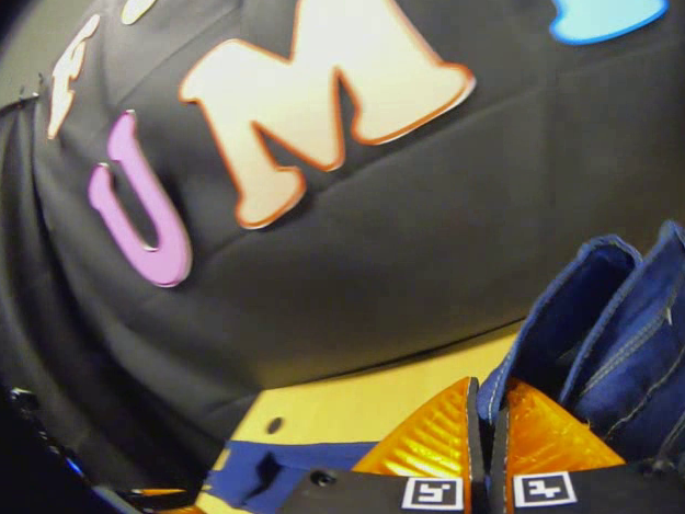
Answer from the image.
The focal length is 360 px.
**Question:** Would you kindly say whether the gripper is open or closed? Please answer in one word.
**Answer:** Closed

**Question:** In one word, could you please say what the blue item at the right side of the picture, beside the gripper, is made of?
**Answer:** Fabric

**Question:** Range to the spot at (628,340), in meters? A rough figure will do.
**Answer:** approximately 0.10 m

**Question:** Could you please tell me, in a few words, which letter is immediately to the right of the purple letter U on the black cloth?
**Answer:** The orange-edged letter M

